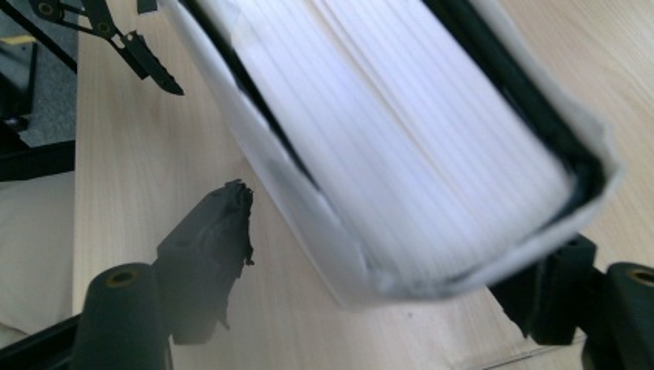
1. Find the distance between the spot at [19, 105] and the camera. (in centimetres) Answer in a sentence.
Looking through the camera, the spot at [19, 105] is about 104 centimetres away.
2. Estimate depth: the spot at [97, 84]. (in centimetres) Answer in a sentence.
The distance between the lens and the spot at [97, 84] is 31 centimetres.
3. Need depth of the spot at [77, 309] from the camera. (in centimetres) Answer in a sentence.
In camera coordinates, the spot at [77, 309] has a depth of 24 centimetres.
